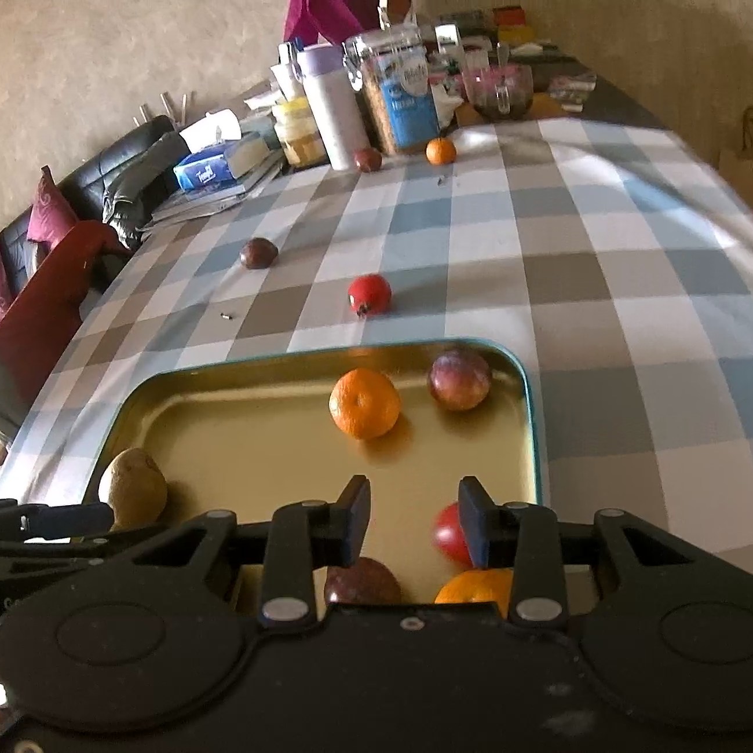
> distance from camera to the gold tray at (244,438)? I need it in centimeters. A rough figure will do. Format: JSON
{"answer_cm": 28}
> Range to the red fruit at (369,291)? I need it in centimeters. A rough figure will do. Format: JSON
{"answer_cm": 32}
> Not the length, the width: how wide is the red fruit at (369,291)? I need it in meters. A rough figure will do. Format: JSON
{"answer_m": 0.03}
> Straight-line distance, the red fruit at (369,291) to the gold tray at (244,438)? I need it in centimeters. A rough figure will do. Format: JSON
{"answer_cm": 14}
